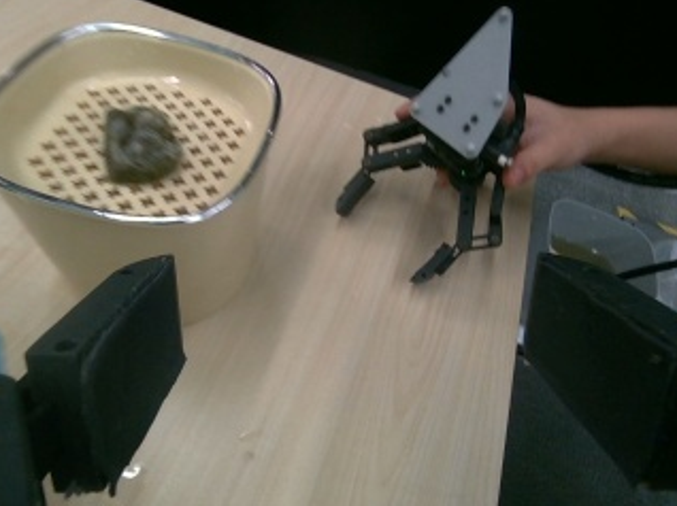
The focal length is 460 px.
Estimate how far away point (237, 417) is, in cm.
28.7
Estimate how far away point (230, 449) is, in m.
0.276
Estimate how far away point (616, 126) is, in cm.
36.8
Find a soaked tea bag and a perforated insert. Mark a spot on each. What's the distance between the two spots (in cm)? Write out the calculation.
Soaked tea bag: at (143, 149), depth ≈ 24.6 cm
Perforated insert: at (64, 173), depth ≈ 24.7 cm
Gap across the image ≈ 4.5 cm
Depth gap = 24.7 − 24.6 = 0.1 cm
Total distance = √(gap across the image² + depth gap²) = √(4.5² + 0.1²) = 4.5 cm
